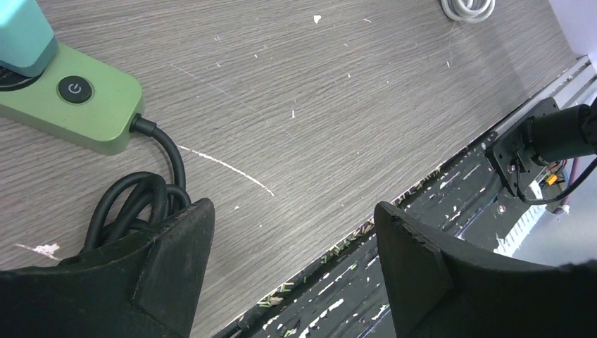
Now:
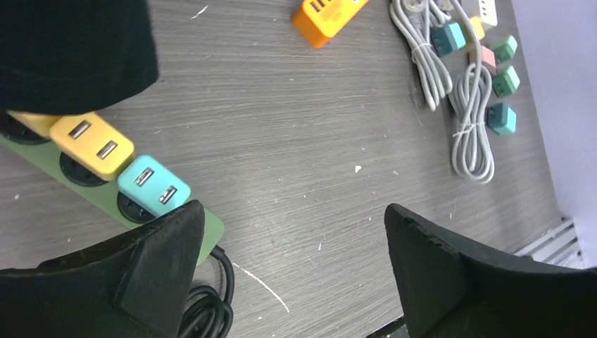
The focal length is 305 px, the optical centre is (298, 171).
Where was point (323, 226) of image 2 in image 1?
[291, 89]
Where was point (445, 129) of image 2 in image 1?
out of view
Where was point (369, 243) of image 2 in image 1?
[356, 103]
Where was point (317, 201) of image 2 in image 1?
[274, 60]
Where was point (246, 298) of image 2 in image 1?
[210, 187]
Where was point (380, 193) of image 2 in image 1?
[354, 45]
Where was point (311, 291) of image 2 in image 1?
[296, 167]
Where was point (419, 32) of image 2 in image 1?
out of view
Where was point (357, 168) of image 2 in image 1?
[317, 18]
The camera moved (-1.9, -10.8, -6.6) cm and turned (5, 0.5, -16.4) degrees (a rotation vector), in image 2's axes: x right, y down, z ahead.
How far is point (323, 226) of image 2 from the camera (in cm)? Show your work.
Match in image 1: (291, 89)
Lens distortion: small
Corrected for the turn = (291, 89) rotated by (-5, -0.5, 16.4) degrees = (308, 118)
Parallax in y = 118 − 226 = -108 px
Pixels from centre = 118 − 171 = -53 px
Depth = (focal length × move down − pixels from centre × move ahead) / parallax = (305 × (-10.8) − (-53) × (-6.6)) / (-108) = (-3294 − 349.8) / (-108) = -3643.8 / (-108) = 33.7 cm
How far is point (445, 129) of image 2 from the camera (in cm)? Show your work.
Match in image 1: out of view, so can't triangulate
Estimated depth ≈ 46.5 cm
